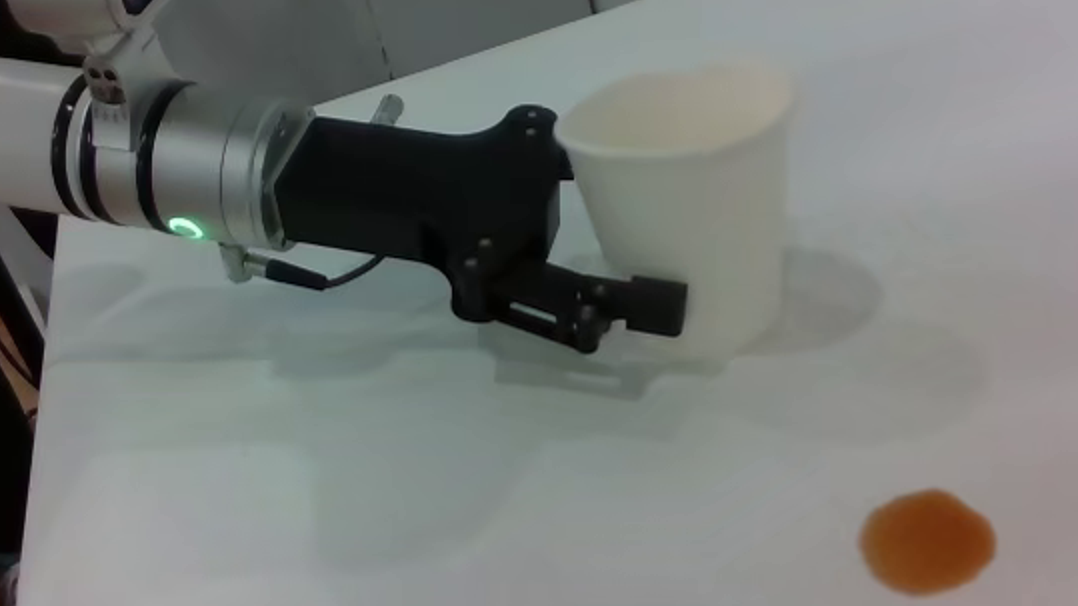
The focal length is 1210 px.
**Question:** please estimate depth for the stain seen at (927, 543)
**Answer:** 31.5 cm

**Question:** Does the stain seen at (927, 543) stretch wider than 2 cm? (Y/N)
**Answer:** Y

